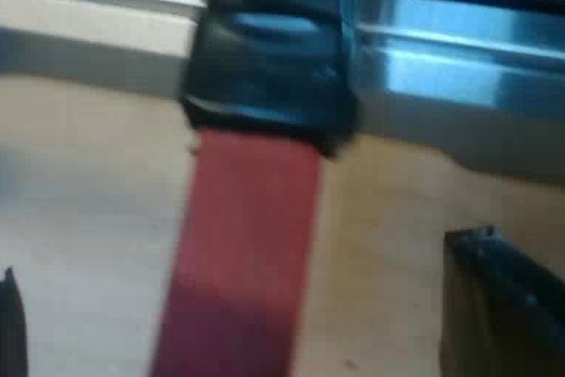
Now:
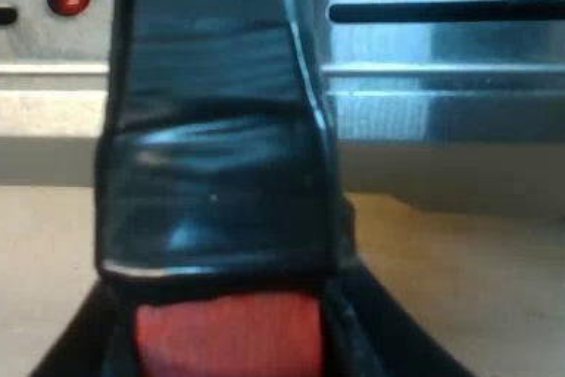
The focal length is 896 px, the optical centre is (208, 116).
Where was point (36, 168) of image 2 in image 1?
[148, 80]
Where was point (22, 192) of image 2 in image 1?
[128, 101]
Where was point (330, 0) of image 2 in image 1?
out of view
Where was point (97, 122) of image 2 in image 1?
hidden
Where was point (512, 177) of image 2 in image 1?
[544, 147]
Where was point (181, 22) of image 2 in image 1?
moved
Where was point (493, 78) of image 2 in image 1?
[541, 61]
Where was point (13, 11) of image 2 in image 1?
out of view
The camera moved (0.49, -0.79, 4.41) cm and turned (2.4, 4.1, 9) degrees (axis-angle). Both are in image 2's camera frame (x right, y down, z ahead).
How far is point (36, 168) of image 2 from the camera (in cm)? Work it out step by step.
Match in image 1: (148, 80)
Lens distortion: small
Without the rotation = (148, 80) rotated by (-2.4, -4.1, -9) degrees = (81, 132)
Shift in x = 81 - 36 = 45 px
Pixels from centre = 81 - 208 = -127 px
Depth = (focal length * move right - pixels from centre * move ahead) / shift = (896 * 0.49 - (-127) * 4.41) / 45 = (439.04 - (-560.07)) / 45 = 999.11 / 45 = 22.2 cm
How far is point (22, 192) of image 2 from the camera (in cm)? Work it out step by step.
Match in image 1: (128, 101)
Lens distortion: small
Without the rotation = (128, 101) rotated by (-2.4, -4.1, -9) degrees = (65, 156)
Shift in x = 65 - 22 = 43 px
Pixels from centre = 65 - 208 = -143 px
Depth = (focal length * move right - pixels from centre * move ahead) / shift = (896 * 0.49 - (-143) * 4.41) / 43 = (439.04 - (-630.63)) / 43 = 1069.67 / 43 = 24.9 cm
